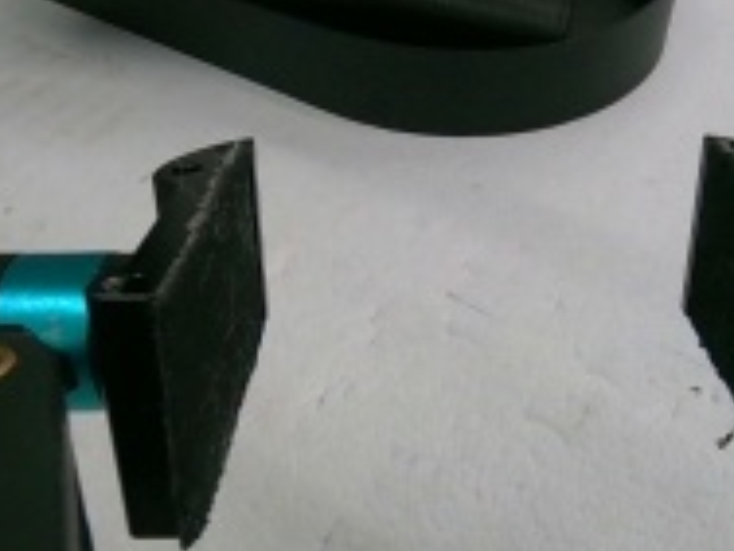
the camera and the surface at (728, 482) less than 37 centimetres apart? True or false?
True

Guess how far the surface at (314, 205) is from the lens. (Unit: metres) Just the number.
0.235

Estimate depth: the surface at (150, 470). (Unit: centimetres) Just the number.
8.3

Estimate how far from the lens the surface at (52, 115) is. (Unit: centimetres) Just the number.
27.0

